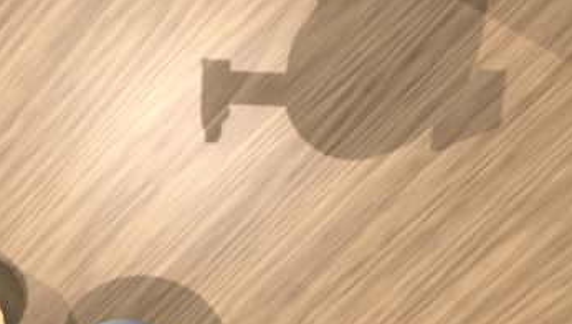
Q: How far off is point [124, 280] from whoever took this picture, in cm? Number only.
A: 34.4
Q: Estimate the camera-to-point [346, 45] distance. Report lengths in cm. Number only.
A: 31.8
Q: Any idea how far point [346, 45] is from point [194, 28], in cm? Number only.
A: 7.4
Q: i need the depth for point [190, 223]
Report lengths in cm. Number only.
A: 33.7
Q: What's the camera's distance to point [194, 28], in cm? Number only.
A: 31.5
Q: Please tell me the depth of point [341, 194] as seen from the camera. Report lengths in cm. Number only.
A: 33.5
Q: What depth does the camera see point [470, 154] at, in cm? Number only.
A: 33.1
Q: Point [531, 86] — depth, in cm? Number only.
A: 32.4
